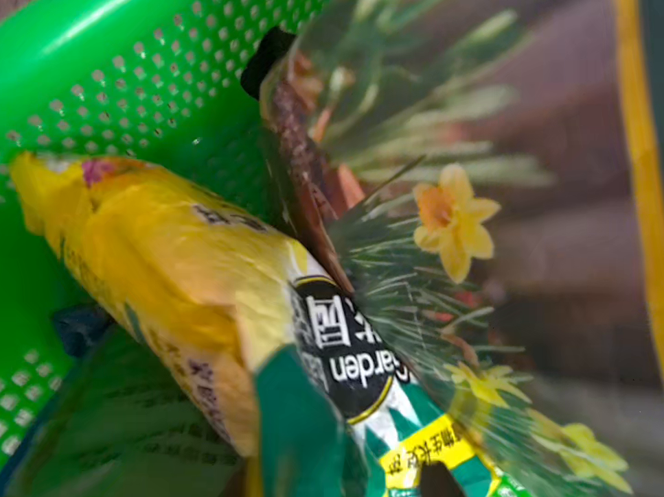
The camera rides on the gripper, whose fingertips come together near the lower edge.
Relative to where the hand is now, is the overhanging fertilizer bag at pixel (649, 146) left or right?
right

